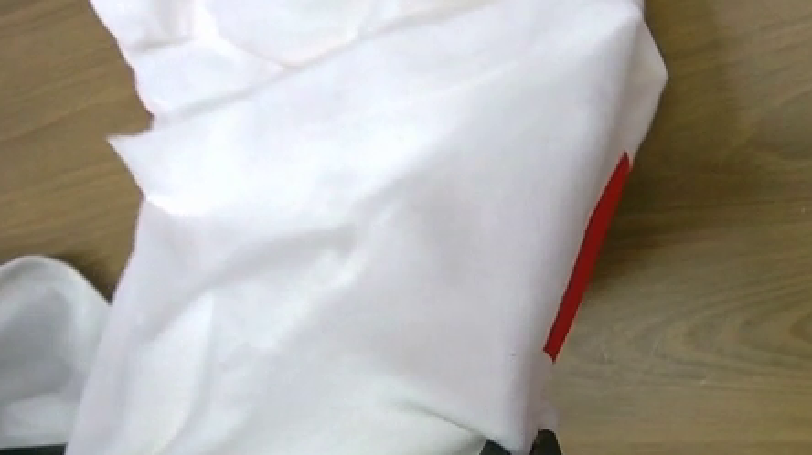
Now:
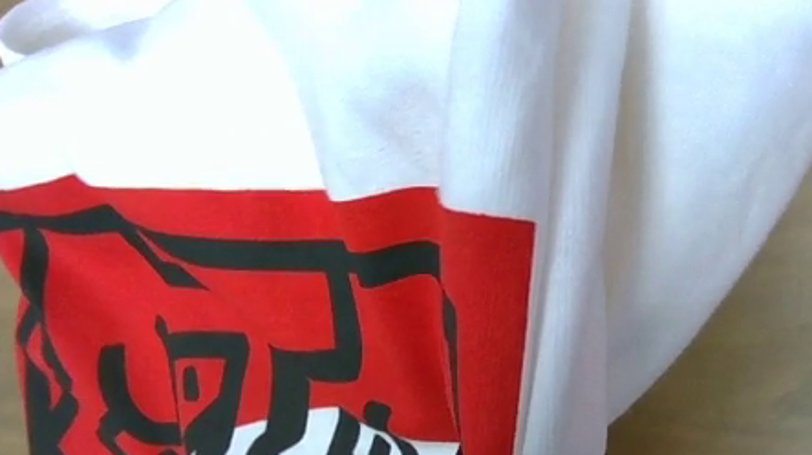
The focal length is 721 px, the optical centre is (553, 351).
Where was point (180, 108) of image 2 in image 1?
out of view
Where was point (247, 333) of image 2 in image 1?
out of view
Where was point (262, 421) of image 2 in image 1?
out of view
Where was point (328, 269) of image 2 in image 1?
out of view
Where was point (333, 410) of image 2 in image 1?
out of view
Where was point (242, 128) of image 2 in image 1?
out of view
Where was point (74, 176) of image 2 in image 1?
out of view
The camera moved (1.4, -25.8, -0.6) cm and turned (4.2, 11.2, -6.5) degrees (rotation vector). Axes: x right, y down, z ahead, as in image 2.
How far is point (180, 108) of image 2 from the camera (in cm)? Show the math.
Match in image 1: out of view, so can't triangulate
Depth by eye: about 21.2 cm
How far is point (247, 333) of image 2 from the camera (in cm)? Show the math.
Match in image 1: out of view, so can't triangulate
Depth by eye: about 22.3 cm
